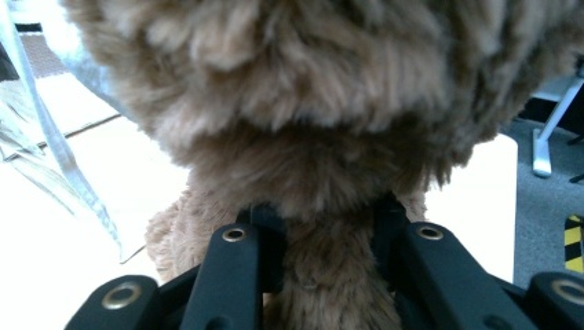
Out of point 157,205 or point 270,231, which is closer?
point 270,231

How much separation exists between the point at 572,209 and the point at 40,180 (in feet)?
5.739

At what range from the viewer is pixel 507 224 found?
0.294 m

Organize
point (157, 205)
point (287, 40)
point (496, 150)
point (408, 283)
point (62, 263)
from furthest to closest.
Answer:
point (496, 150)
point (157, 205)
point (62, 263)
point (408, 283)
point (287, 40)

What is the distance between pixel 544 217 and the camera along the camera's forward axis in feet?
3.998

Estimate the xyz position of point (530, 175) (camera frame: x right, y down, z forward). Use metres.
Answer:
(1.174, 0.046, 1.449)

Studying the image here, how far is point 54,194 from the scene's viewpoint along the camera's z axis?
1.004 feet

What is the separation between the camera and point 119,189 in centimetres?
31.3

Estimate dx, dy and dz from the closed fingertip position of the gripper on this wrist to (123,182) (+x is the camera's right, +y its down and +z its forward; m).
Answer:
(-0.191, 0.010, 0.210)

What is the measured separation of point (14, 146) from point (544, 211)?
5.526ft

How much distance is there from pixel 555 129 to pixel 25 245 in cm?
244.6

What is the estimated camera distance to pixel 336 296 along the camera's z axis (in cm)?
7.0

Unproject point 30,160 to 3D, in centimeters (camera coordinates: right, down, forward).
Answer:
(-30.8, -0.7, 35.1)

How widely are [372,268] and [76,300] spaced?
24.0 cm

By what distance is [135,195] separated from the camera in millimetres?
306

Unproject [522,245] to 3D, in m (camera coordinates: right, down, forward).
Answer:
(0.865, 0.298, 1.106)

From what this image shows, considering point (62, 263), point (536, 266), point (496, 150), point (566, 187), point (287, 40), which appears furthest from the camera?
point (566, 187)

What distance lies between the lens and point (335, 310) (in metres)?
0.069

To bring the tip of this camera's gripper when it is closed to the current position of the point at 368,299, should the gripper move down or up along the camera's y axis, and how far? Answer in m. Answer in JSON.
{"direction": "down", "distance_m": 0.024}

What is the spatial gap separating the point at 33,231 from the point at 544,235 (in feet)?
4.950

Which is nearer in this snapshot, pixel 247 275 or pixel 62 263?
pixel 247 275

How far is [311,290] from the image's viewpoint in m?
0.071

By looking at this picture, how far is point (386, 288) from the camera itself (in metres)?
0.074

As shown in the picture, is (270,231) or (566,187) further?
(566,187)

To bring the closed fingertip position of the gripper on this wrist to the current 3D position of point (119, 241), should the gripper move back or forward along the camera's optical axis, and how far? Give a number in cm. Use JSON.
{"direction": "forward", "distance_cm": 14.7}

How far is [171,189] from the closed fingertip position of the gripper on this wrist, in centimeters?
24.6

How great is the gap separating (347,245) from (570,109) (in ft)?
7.451
